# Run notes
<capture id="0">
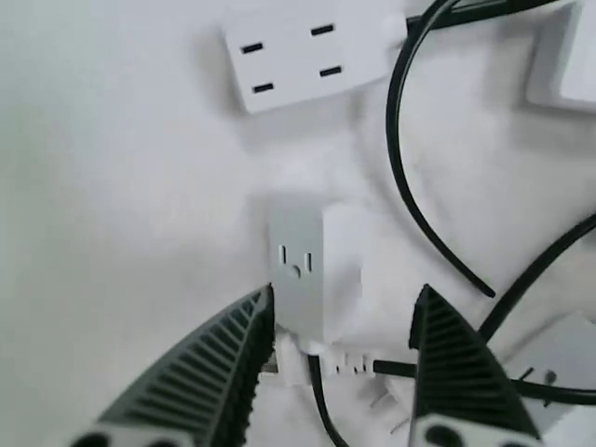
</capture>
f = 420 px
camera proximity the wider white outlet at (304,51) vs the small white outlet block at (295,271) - The wider white outlet.
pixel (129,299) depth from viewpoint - 160 mm.
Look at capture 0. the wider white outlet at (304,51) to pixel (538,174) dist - 85 mm.
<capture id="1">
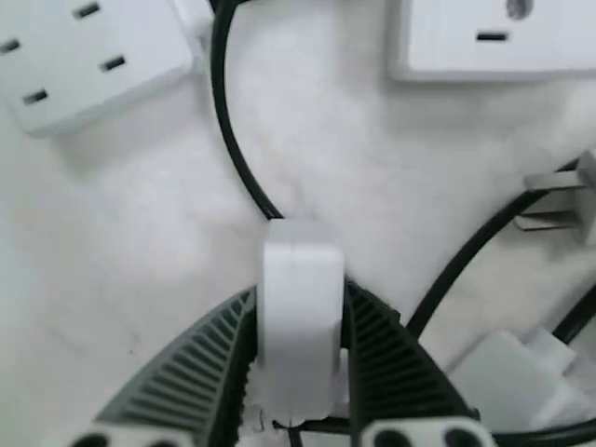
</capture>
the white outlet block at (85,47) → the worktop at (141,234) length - 47 mm.
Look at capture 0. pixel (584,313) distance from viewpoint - 156 mm.
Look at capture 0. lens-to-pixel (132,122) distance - 135 mm.
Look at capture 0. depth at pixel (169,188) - 142 mm.
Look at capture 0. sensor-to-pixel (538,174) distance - 137 mm.
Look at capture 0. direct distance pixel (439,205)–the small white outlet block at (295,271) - 53 mm.
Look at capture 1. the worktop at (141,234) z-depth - 116 mm.
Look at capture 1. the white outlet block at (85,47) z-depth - 96 mm.
